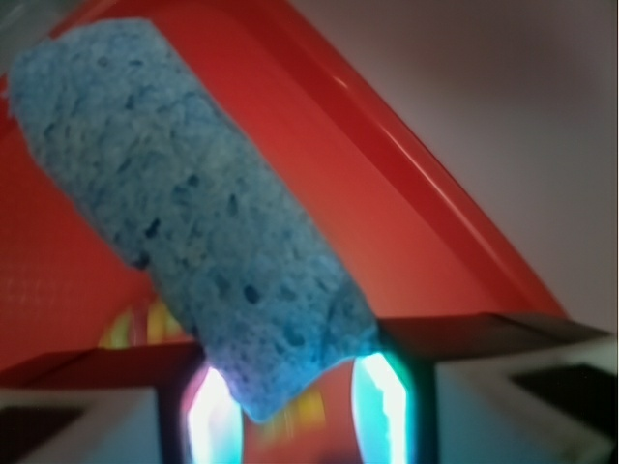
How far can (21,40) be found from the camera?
0.203 m

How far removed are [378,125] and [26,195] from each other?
18.2 centimetres

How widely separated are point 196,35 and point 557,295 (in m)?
0.244

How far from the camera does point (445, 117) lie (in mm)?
168

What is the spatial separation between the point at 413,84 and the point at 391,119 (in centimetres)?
2.7

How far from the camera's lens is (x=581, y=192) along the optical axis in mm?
173

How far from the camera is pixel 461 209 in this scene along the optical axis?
16.2 cm

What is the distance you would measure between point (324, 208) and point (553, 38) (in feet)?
0.601

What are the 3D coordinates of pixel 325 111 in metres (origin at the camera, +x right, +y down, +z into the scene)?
(0.016, -0.065, 0.165)

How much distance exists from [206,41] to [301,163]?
0.268 feet

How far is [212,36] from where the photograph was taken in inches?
6.37

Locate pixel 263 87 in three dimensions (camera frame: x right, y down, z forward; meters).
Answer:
(-0.016, -0.077, 0.163)

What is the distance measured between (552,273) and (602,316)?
0.047 m

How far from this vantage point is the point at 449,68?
6.69 inches

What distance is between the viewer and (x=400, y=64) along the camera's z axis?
0.547ft

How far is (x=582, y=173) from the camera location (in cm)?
17.4

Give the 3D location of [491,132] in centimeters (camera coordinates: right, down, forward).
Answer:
(10.9, -5.8, 17.0)

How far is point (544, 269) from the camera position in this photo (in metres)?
0.170
